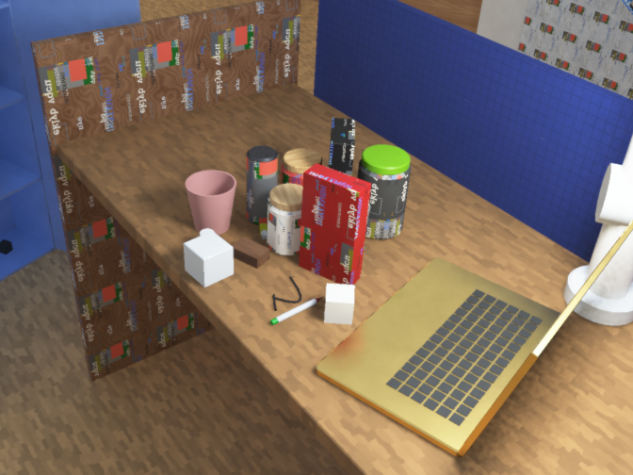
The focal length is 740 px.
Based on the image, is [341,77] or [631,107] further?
[341,77]

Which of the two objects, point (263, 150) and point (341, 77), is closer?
point (263, 150)

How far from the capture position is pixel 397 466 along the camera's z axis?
899 millimetres

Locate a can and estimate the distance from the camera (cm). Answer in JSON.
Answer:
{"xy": [260, 182], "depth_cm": 124.4}

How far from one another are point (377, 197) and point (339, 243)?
0.137 metres

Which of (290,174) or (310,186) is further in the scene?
(290,174)

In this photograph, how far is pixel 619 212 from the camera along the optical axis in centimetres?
103.6

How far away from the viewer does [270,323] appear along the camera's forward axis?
3.580 feet

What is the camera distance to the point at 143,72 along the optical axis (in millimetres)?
1534

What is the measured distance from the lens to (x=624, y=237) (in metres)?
0.954

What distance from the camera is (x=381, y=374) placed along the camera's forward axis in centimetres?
100.6

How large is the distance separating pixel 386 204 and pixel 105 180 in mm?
541

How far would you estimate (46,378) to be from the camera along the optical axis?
1882 mm

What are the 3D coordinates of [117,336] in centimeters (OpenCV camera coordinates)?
(-50.0, 25.0, 185.8)

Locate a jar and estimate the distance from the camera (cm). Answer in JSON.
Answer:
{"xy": [385, 188], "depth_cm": 121.6}

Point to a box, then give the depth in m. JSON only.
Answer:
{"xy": [333, 224], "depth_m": 1.123}

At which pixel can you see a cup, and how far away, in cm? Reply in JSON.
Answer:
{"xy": [211, 205], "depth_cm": 122.1}

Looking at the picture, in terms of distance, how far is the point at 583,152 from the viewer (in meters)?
1.294

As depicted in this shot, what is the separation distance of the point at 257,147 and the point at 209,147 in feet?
0.962

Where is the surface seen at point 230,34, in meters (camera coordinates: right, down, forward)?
(-0.189, -0.444, 1.619)

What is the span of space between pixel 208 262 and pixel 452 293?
0.381 m
